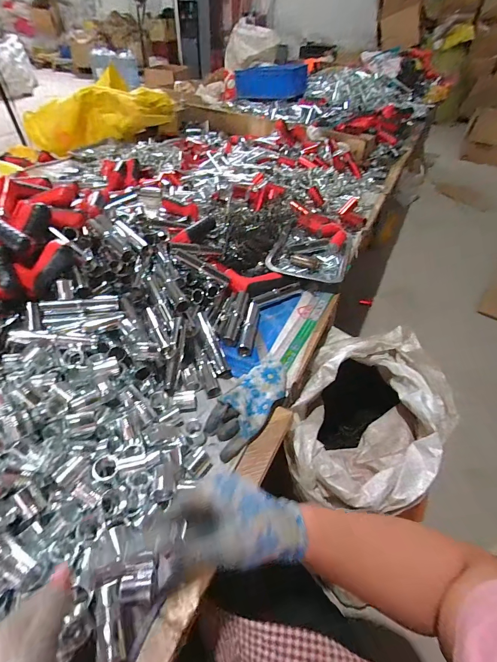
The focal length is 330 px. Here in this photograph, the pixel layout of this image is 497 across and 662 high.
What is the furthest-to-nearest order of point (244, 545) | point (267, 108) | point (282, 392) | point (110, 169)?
point (267, 108) > point (110, 169) > point (282, 392) > point (244, 545)

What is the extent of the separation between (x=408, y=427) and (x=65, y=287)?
27.10 inches

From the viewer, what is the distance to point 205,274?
27.22 inches

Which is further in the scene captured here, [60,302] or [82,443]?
[60,302]

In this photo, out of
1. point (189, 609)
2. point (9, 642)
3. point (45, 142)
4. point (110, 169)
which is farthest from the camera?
point (45, 142)

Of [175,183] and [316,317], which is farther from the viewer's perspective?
[175,183]

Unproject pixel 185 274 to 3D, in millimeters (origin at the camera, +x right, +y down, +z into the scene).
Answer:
(-131, -117, 674)

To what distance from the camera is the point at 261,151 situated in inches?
43.63

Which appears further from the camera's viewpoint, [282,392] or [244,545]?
[282,392]

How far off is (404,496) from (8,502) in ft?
1.77

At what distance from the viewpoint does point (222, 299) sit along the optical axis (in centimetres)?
69.4

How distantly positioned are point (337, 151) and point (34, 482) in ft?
4.40

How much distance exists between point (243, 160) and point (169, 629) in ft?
3.86

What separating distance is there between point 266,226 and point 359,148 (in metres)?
0.72

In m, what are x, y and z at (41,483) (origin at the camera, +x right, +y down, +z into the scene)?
(-0.246, 0.182, 0.387)

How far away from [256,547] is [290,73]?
2324 mm

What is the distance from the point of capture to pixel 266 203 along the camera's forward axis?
885 millimetres

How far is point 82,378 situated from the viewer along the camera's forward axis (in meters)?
0.48

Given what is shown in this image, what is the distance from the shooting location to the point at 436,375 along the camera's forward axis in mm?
640

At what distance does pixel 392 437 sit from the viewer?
2.030ft

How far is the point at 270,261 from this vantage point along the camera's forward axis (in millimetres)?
766

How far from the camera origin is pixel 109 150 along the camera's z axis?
1.31m

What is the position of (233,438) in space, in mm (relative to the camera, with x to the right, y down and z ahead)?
(-23, 161, 486)
